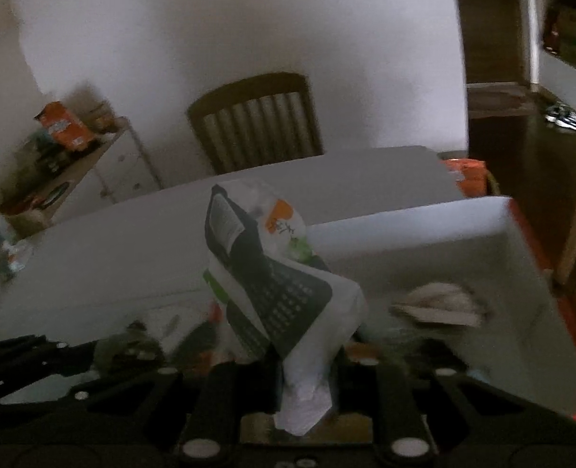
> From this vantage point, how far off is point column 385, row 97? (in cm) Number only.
116.7
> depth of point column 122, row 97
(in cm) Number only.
119.5
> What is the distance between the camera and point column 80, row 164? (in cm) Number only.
108.2
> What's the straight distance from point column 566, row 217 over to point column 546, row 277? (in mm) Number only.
1495
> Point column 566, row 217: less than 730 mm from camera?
No.
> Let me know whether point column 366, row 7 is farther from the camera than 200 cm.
No.
